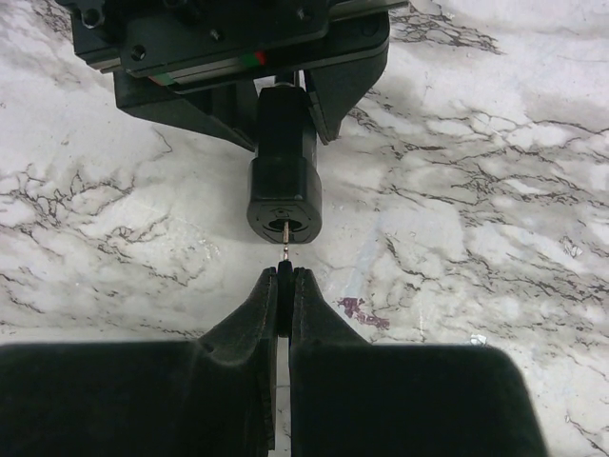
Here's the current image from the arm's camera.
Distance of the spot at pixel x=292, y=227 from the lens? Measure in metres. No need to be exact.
The depth is 0.15 m.
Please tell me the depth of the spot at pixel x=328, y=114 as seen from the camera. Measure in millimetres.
About 132 mm from the camera.
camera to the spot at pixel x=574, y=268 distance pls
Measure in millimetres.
182 mm.
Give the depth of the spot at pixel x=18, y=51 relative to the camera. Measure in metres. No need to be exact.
That's 0.20 m.
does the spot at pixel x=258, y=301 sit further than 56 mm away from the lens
yes
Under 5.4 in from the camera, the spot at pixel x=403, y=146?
no
